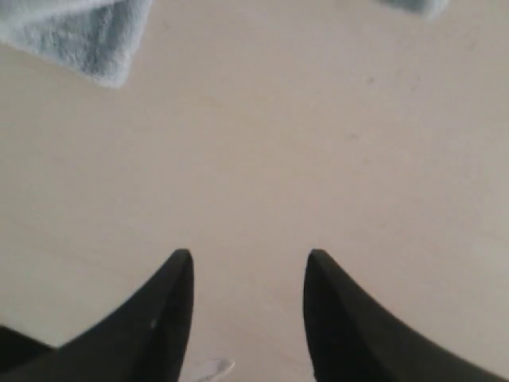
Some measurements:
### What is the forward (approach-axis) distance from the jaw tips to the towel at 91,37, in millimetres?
~131 mm

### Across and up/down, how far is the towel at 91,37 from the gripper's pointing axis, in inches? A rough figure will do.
3 in left, 3 in up

